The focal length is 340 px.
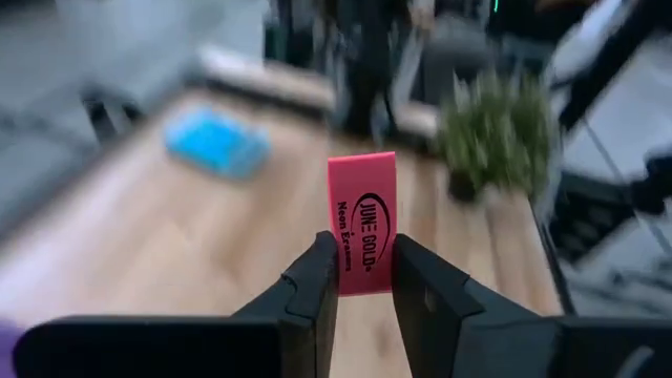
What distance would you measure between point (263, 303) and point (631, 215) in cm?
86.9

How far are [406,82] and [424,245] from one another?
29.5cm

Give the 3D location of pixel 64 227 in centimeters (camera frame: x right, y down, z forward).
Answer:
(-34.8, 4.5, 42.7)

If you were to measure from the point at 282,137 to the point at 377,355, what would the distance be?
41.8 cm

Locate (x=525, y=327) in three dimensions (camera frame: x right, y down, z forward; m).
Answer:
(0.024, 0.018, 0.044)

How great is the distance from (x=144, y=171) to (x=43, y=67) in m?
2.38

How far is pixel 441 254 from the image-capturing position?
512 millimetres

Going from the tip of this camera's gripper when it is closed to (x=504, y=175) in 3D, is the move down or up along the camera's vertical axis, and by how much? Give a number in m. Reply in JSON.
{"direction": "up", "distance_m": 0.042}

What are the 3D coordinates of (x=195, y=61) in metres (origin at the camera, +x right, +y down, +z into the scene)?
(-0.319, -0.292, 0.757)

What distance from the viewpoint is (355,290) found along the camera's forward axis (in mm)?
102

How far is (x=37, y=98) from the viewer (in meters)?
1.92

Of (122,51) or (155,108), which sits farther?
(122,51)

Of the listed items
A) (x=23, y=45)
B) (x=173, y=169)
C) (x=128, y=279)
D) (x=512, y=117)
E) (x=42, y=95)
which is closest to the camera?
(x=128, y=279)

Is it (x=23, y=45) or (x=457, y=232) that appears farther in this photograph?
(x=23, y=45)

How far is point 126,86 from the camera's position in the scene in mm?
2166

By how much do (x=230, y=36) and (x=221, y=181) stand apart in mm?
2872

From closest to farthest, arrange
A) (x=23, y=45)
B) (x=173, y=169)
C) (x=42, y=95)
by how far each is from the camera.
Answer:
1. (x=173, y=169)
2. (x=42, y=95)
3. (x=23, y=45)

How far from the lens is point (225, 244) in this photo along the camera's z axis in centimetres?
45.6

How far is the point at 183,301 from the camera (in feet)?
1.28

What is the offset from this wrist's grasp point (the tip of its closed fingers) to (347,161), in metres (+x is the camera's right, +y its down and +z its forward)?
(-0.008, -0.027, -0.017)

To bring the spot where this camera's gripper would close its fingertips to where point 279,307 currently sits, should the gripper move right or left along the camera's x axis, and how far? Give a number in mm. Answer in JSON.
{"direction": "left", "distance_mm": 21}

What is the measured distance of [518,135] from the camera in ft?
1.52

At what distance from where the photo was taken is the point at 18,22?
245.6cm

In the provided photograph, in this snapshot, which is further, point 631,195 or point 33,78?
point 33,78

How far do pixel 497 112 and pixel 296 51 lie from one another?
186.0cm

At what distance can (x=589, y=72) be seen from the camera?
532 mm

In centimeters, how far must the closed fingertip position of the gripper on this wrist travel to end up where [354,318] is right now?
33.2
